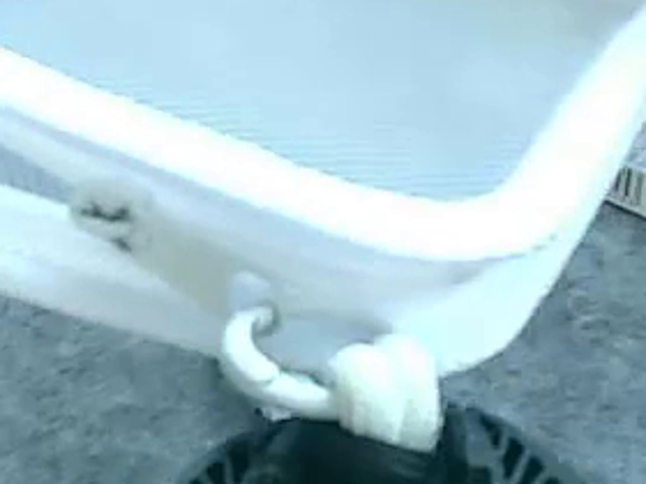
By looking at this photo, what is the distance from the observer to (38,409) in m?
0.227

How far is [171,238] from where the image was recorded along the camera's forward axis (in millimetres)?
124

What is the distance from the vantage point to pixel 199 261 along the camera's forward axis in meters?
0.124

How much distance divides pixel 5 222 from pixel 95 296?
1.3cm

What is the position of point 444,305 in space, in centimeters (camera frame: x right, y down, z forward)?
(1.5, 0.8, 12.6)

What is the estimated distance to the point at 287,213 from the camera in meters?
0.115

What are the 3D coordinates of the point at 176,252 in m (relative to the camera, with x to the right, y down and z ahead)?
(-0.017, 0.001, 0.124)

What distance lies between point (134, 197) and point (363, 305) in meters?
0.029

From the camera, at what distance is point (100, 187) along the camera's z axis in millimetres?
122

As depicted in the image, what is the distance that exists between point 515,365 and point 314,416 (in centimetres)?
10.2

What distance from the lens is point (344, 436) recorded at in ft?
0.389

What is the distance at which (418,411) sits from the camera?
0.118 meters

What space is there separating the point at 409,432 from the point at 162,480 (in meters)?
0.106

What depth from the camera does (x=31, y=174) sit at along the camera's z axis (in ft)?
0.408

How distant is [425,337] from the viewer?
0.416 feet

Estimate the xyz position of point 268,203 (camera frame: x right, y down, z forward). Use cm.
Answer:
(-0.6, -0.4, 11.5)

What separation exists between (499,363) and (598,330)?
0.023 metres
